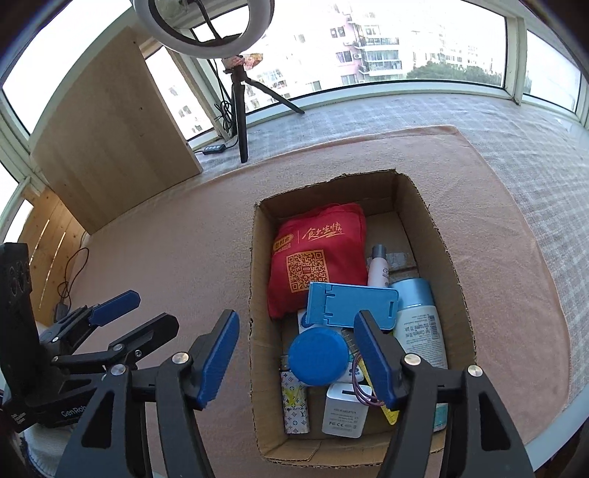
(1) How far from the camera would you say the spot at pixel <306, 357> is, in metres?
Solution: 0.168
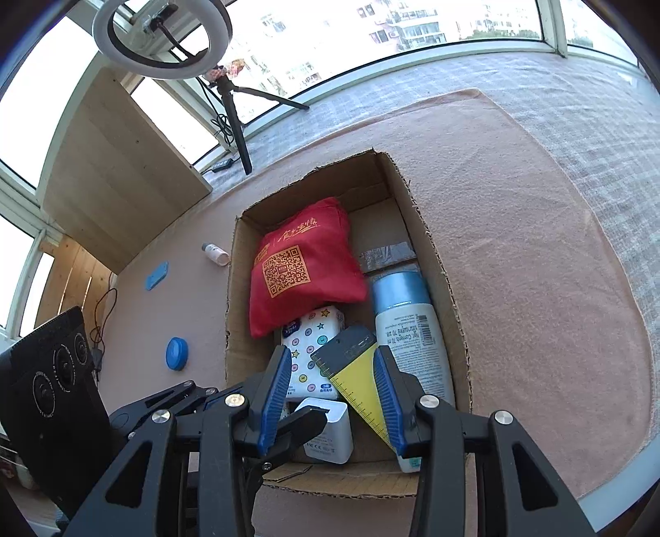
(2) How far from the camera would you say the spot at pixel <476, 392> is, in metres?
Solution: 0.157
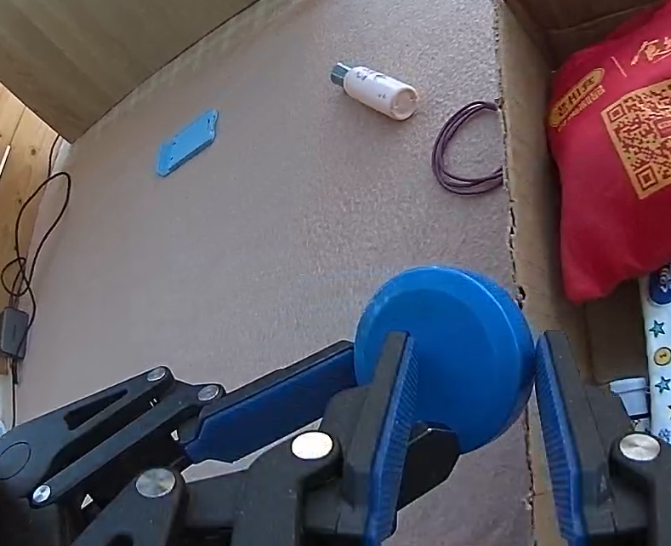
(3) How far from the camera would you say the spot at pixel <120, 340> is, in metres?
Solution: 0.444
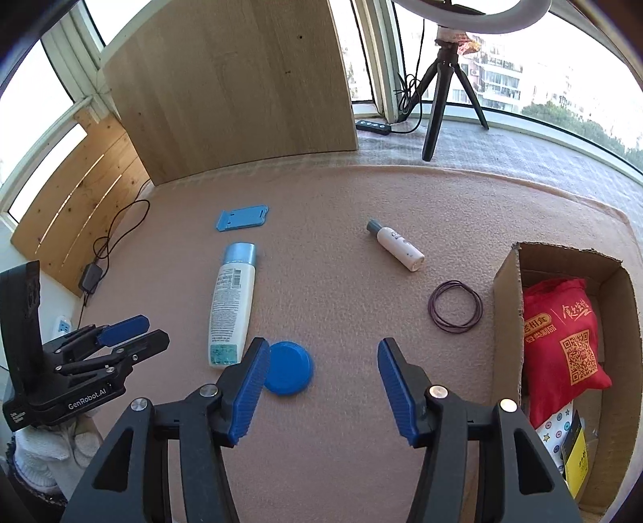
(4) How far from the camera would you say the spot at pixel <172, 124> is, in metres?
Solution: 0.376
